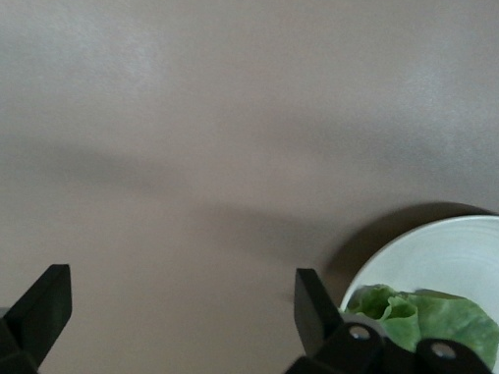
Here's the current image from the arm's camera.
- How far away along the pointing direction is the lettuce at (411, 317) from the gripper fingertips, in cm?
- It's 11.0 cm.
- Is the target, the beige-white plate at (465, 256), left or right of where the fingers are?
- Easy: right.
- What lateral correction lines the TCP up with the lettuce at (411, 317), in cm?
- Around 16.1 cm right.
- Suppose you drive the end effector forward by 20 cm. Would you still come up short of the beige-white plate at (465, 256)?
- no
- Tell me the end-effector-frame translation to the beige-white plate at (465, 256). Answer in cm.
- You'd move 20.8 cm right, 3.6 cm down and 12.3 cm forward.
